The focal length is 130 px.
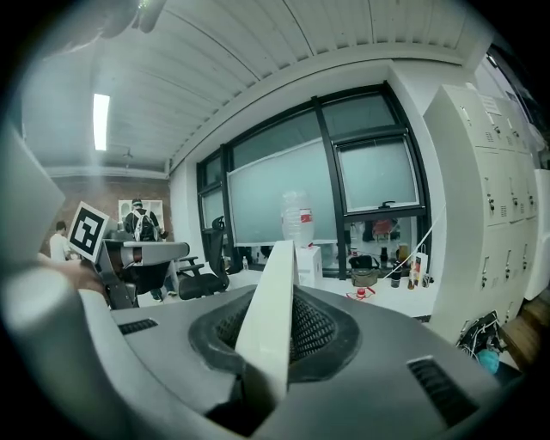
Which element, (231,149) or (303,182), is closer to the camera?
(303,182)

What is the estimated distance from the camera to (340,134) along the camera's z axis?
45.94 inches

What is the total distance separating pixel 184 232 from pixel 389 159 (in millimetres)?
3574

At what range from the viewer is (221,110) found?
1.54 m

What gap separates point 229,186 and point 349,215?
1853mm

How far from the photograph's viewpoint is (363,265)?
1.37 metres

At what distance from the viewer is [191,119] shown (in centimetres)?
157.9

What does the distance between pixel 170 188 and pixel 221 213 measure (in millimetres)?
1970

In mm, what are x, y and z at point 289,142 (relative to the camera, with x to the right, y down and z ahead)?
(151, -1047, 1575)

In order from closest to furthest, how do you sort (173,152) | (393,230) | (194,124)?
(393,230) → (194,124) → (173,152)

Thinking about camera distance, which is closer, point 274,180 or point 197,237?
point 274,180

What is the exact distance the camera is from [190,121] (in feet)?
5.27

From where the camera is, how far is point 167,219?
266.2cm

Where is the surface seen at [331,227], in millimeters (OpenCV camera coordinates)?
(596, 78, 1382)

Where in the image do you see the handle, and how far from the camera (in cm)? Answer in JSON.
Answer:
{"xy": [271, 310], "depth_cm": 6.8}

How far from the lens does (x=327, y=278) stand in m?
1.35

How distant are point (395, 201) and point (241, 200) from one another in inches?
79.39

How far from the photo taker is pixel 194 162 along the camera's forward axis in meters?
2.44
